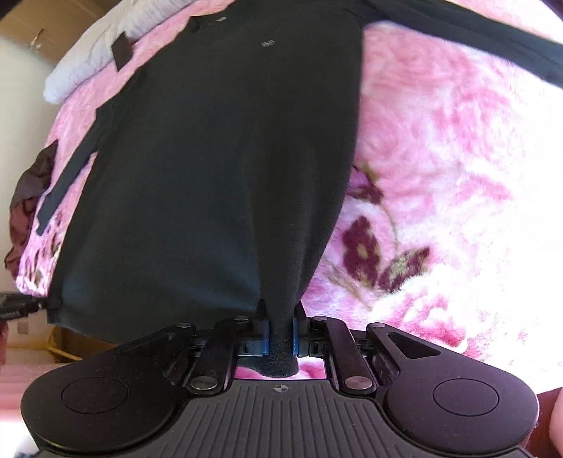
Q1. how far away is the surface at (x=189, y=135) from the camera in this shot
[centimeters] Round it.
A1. 29 cm.

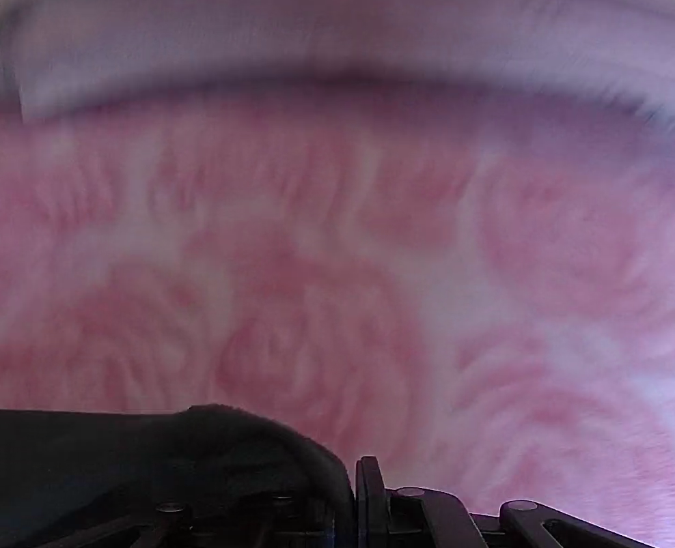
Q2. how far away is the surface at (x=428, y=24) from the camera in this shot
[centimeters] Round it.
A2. 29 cm.

